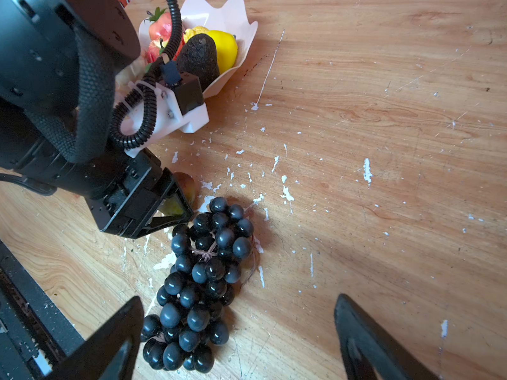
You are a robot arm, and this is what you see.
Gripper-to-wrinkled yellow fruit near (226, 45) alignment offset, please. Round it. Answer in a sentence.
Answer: The offset is 2 cm left and 12 cm up.
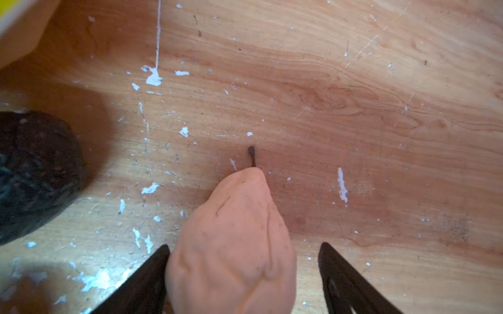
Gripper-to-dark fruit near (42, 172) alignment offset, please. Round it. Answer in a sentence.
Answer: The offset is 10 cm left and 4 cm up.
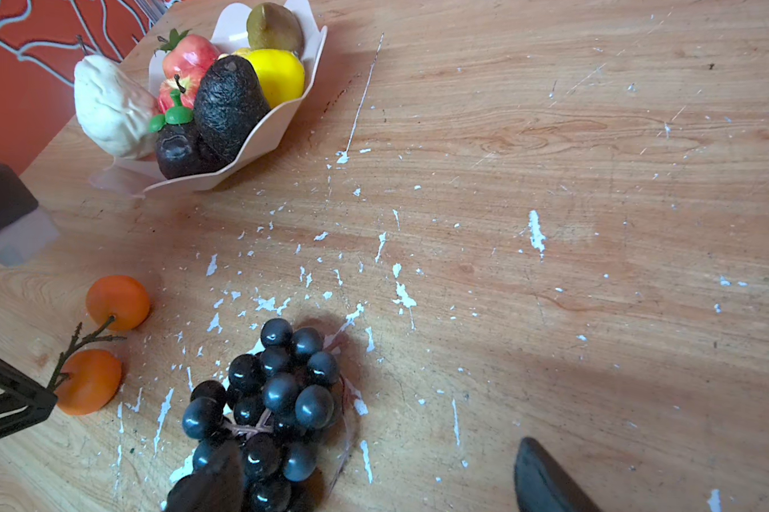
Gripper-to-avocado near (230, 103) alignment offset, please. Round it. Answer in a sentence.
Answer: The offset is 11 cm left and 5 cm up.
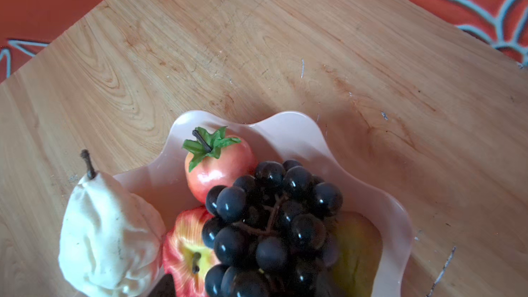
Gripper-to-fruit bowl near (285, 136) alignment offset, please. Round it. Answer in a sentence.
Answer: The offset is 3 cm right and 1 cm up.
